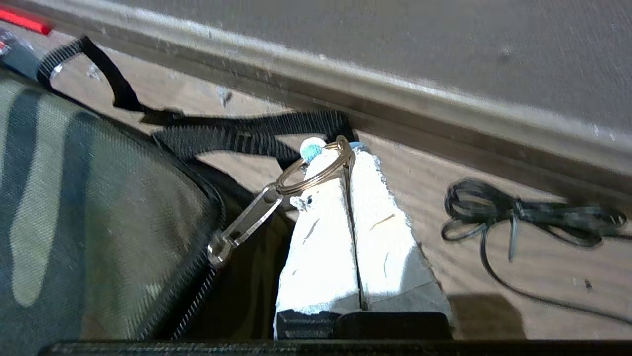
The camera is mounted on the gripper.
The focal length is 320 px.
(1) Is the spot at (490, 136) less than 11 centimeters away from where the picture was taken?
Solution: no
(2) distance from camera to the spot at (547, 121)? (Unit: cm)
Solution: Approximately 20.0 centimeters.
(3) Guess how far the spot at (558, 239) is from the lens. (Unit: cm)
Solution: Estimated at 24.3 centimeters.
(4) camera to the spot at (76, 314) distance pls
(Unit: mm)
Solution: It's 119 millimeters away.
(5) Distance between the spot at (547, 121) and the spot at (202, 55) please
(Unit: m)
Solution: Around 0.308 meters.
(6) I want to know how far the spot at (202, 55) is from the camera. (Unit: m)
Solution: Depth: 0.327 meters.
